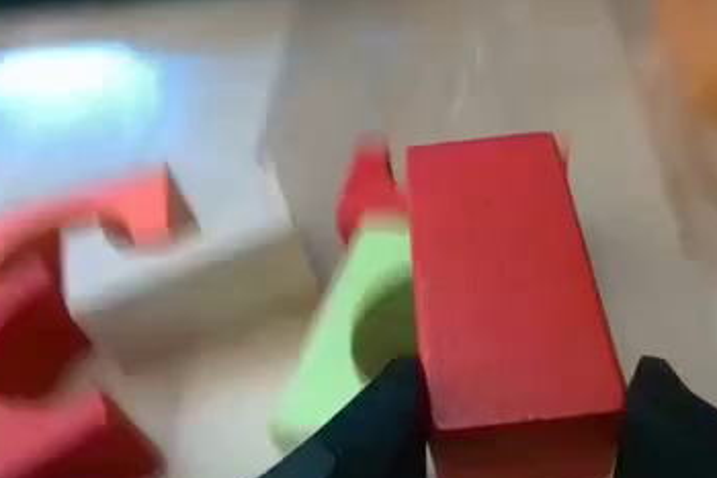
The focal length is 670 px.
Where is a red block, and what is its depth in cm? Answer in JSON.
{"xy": [515, 339], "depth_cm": 10.2}
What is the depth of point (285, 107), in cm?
25.8
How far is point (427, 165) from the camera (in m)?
0.13
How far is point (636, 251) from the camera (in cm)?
19.2
